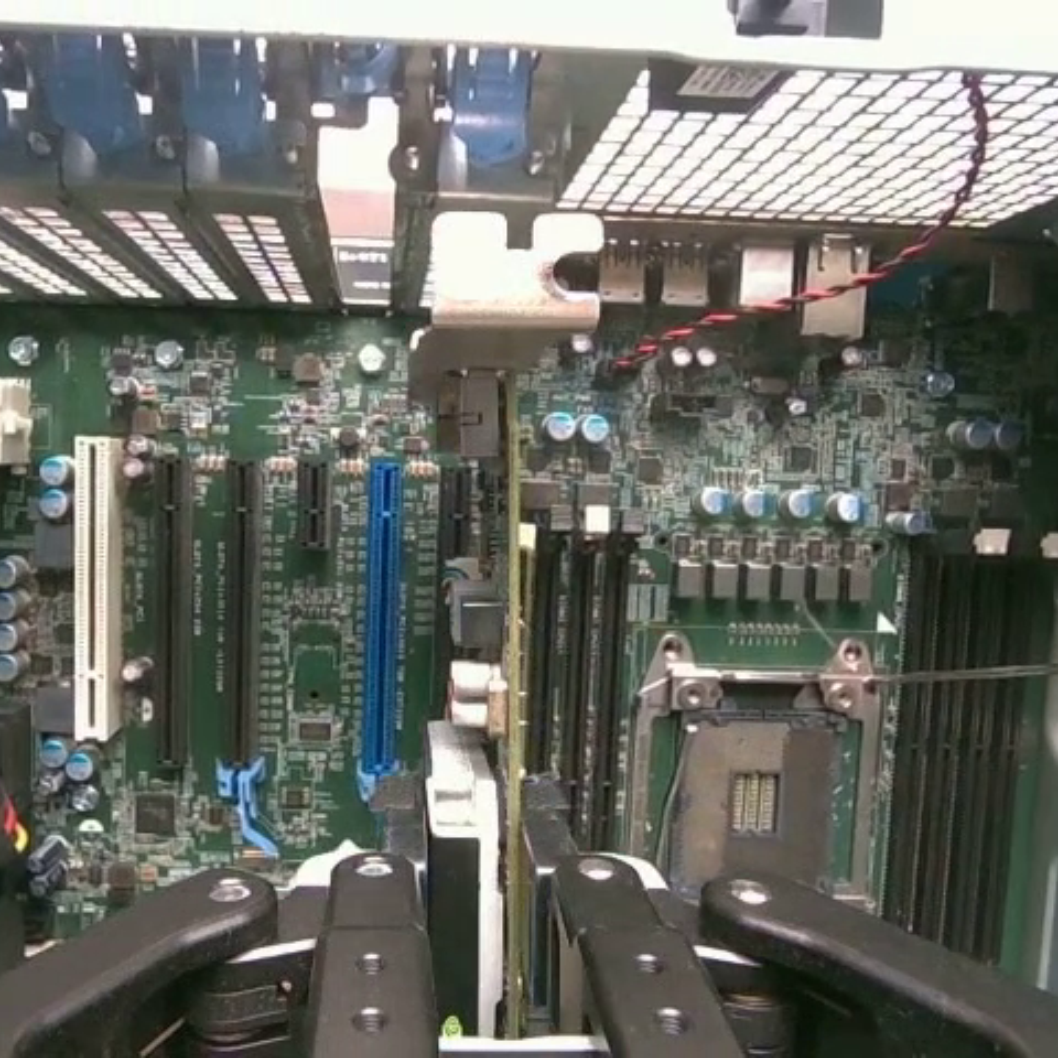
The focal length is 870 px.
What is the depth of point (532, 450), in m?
0.255
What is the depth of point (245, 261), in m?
0.192
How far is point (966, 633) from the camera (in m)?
0.262
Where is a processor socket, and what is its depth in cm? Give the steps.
Pixel: (750, 785)
Edges: (630, 761), (879, 773)
Size in pixels = sqrt((879 - 630)^2 + (773 - 761)^2) = 249 px
True size ≈ 7.8 cm
Distance = focal length * true size / size in pixels = 870 * 7.8 / 249 = 27.3 cm
